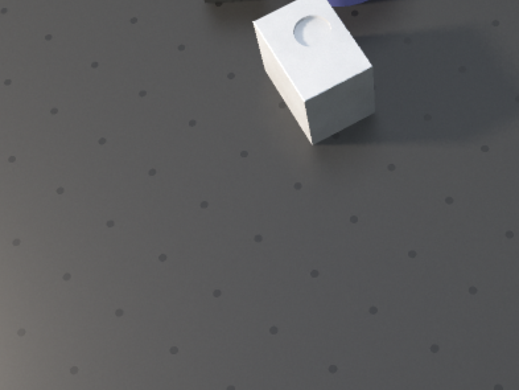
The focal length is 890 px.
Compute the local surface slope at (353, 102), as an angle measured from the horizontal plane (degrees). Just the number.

90

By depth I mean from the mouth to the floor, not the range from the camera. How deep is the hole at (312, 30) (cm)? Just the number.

0.3

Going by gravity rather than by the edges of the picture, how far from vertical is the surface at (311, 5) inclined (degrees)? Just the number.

90

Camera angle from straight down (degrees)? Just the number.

27

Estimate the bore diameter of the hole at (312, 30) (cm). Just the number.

2.6

